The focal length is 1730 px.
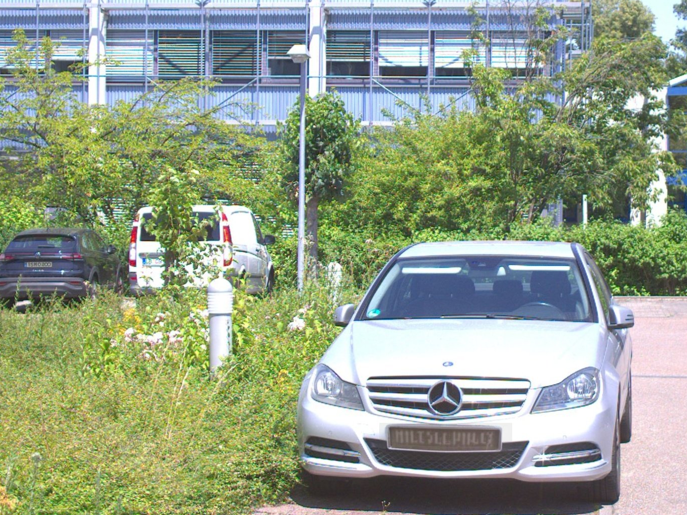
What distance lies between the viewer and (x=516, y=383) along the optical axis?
9.02 m

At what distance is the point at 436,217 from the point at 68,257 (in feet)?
26.9

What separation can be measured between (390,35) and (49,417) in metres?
37.0

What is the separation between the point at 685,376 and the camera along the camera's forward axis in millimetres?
17934

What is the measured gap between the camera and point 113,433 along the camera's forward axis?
821cm

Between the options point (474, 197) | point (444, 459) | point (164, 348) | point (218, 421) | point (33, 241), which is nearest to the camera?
point (444, 459)

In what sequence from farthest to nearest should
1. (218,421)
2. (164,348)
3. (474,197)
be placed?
(474,197)
(164,348)
(218,421)

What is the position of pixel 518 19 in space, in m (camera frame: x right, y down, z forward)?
(4.60, -6.23, 45.29)

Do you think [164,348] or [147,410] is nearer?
[147,410]

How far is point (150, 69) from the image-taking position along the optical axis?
154 feet

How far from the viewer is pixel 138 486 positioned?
7.63 m

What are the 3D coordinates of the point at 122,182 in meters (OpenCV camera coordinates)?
(-4.80, -1.62, 37.58)

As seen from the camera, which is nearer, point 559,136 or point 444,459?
point 444,459

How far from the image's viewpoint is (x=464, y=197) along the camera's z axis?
112ft

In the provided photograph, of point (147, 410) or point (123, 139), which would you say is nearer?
point (147, 410)

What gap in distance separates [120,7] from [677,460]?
120ft

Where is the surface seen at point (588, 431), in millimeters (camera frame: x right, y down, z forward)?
(1270, 898, 8935)

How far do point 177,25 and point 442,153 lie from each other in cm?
1419

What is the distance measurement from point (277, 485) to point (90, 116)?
97.6 feet

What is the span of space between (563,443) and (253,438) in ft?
5.68

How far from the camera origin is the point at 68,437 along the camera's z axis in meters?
8.27

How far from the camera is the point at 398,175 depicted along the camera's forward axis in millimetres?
35347

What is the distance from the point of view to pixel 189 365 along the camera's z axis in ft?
38.3
